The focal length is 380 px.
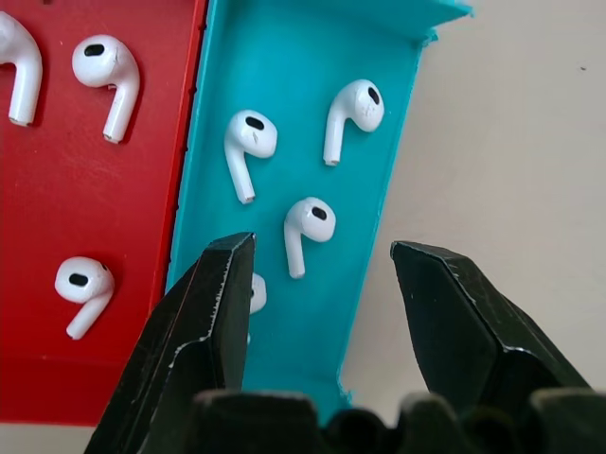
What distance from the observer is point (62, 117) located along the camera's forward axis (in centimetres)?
12.2

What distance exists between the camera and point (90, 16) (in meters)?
0.12

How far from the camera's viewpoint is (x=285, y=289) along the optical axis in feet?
0.48

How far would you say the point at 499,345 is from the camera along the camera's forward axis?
6.1cm

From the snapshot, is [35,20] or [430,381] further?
[35,20]

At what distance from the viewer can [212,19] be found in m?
0.10

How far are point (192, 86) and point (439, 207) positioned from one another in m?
0.11

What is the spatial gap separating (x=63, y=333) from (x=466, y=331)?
13.8cm

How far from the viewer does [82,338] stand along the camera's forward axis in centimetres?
13.7

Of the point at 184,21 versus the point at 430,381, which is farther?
the point at 184,21

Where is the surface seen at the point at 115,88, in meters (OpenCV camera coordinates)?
(-0.059, -0.044, 0.120)

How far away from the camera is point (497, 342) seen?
0.06 metres

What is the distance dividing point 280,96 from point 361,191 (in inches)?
1.83

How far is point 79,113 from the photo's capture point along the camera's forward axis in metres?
0.12

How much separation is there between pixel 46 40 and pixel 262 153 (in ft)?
0.25

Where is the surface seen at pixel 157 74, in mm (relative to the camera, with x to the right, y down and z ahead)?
(-46, -50, 123)

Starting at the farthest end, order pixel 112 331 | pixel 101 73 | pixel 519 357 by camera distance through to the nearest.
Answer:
1. pixel 112 331
2. pixel 101 73
3. pixel 519 357

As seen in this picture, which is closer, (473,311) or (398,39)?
(473,311)

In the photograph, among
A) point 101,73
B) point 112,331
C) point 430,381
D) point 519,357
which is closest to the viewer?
point 519,357

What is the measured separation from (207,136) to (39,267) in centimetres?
7.7

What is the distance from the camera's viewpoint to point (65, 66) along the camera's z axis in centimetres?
11.9

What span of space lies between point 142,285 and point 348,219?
0.08 metres

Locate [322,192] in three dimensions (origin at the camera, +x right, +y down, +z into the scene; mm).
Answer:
(10, -13, 143)
